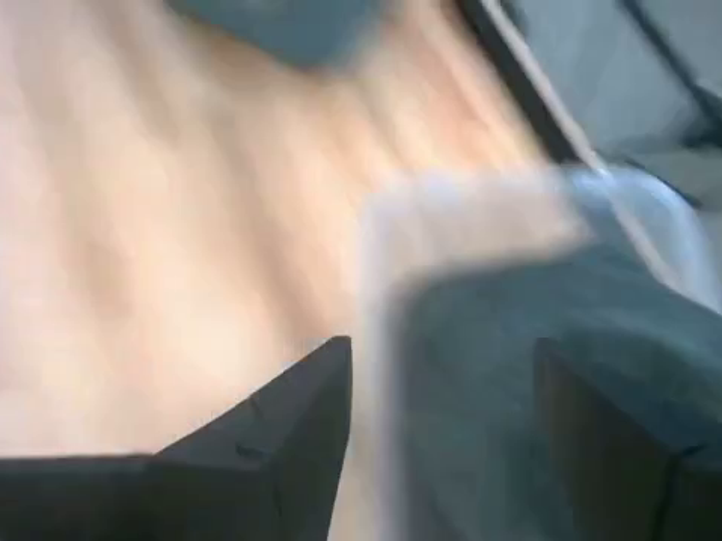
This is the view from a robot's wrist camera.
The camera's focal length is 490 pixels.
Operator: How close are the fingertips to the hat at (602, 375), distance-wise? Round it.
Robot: 3 cm
